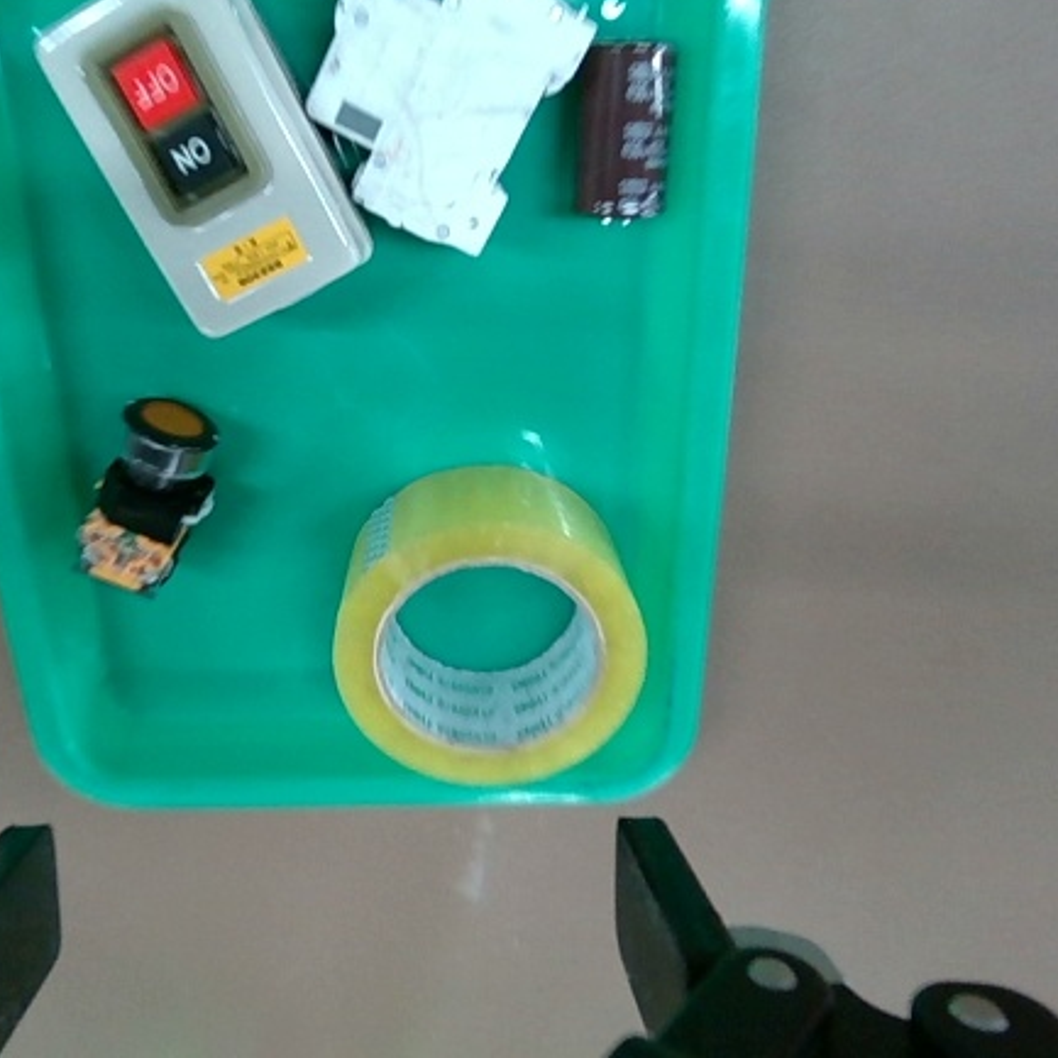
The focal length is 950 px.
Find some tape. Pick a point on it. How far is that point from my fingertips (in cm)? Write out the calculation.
Where the fingertips would meet: at (341, 840), depth: about 16.4 cm
Tape: at (509, 726), depth: about 36.2 cm
Ahead = object depth - fingertip depth = 36.2 - 16.4 = 19.8 cm
Right of the fingertips: about 5.2 cm
Down from the fingertips: about 3.1 cm
Distance = sqrt(ahead^2 + right^2 + down^2) = sqrt(19.8^2 + 5.2^2 + 3.1^2) = 20.7 cm
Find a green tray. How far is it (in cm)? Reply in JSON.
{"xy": [570, 355], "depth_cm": 33.9}
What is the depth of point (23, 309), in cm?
32.8
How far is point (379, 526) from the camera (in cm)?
34.9
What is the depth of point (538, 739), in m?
0.352
